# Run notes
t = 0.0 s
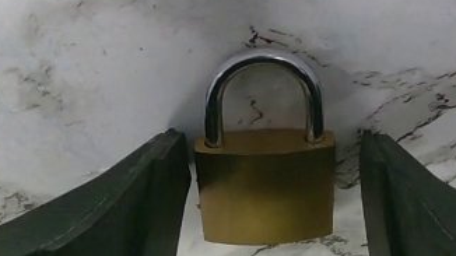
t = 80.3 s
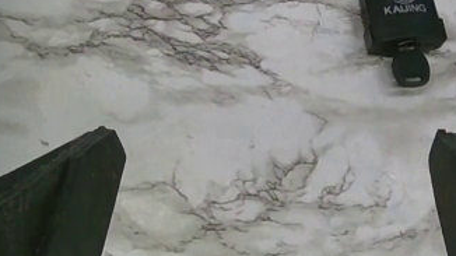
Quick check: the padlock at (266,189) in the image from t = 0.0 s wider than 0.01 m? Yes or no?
yes
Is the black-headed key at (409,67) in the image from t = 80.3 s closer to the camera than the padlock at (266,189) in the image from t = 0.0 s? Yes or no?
no
